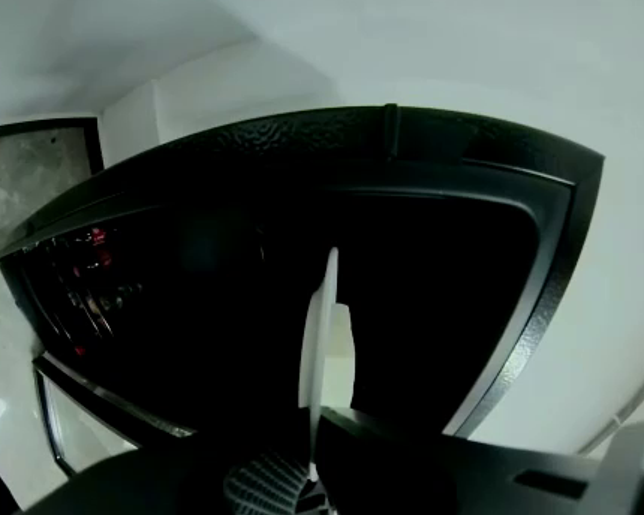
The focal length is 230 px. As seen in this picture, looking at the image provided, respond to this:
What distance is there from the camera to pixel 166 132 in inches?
21.75

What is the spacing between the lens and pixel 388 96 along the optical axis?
0.45 meters

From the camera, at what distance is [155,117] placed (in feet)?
1.70

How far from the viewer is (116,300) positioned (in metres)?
0.41

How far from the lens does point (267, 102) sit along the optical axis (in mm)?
499
